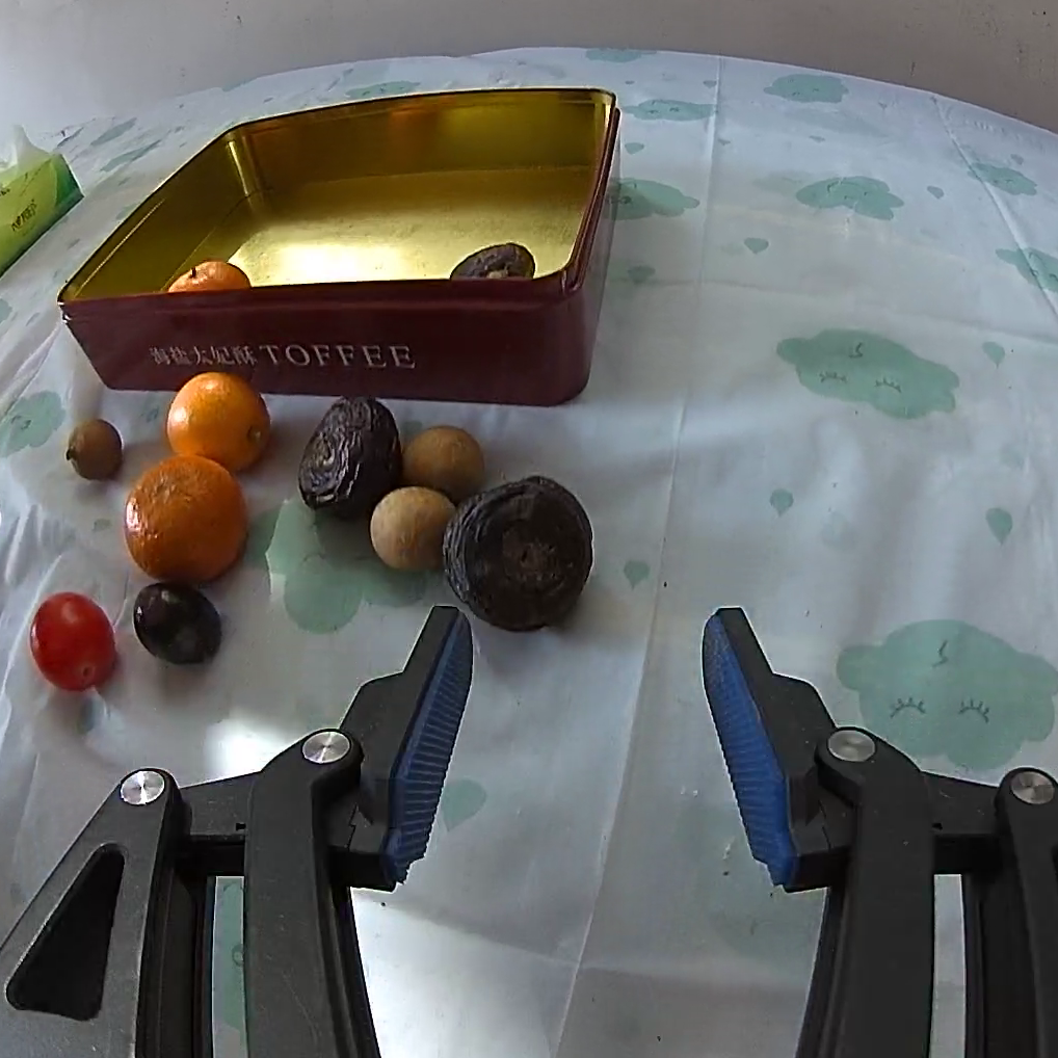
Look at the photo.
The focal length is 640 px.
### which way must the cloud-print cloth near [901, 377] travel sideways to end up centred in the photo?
left

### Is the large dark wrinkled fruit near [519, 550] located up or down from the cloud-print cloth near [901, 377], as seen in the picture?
down

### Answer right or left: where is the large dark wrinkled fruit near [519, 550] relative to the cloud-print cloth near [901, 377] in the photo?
left

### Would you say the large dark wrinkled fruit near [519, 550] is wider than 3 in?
no

